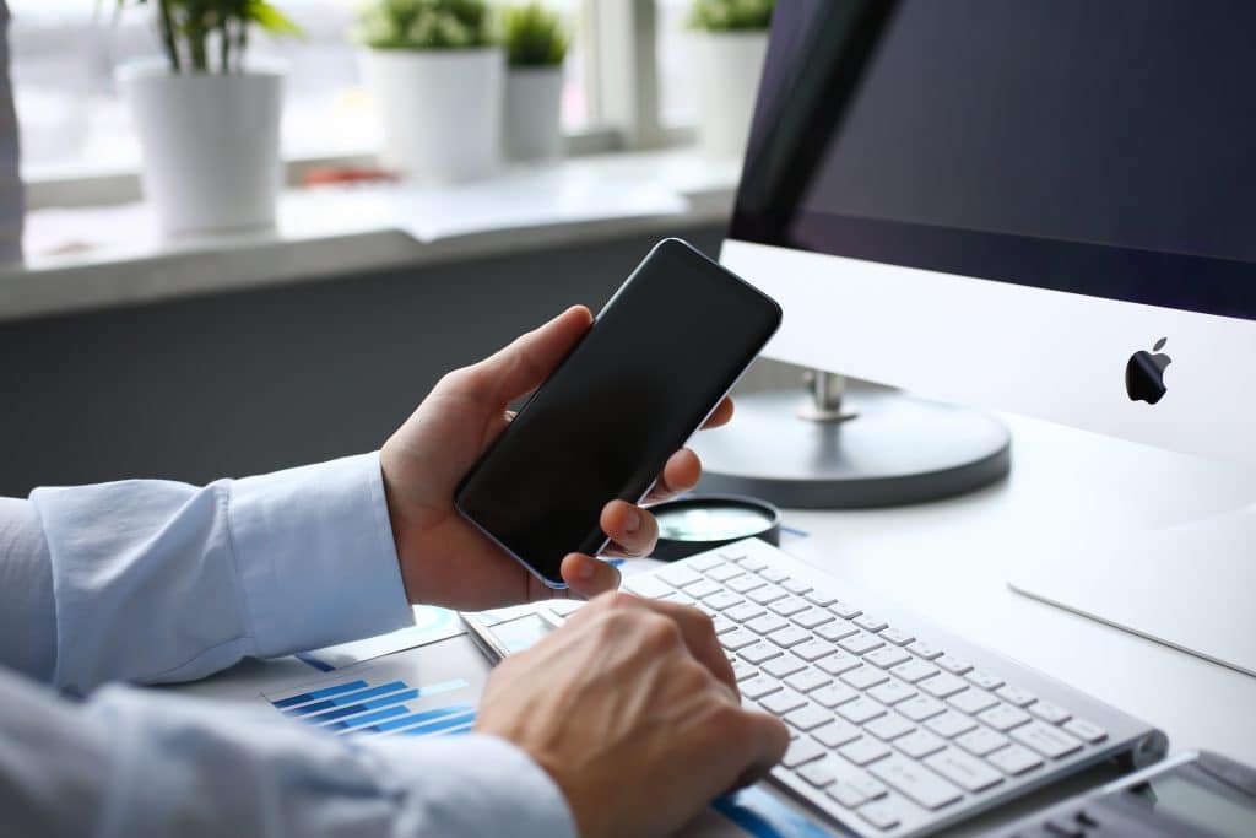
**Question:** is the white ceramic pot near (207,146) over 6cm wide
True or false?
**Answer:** True.

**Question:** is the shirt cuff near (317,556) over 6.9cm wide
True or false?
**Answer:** True.

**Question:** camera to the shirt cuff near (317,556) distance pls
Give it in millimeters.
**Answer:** I'd say 1044mm.

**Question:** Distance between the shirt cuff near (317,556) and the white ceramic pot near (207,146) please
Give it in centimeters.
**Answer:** About 72.5cm.

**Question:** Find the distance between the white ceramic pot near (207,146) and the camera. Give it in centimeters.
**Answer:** The white ceramic pot near (207,146) sits about 168.0cm away.

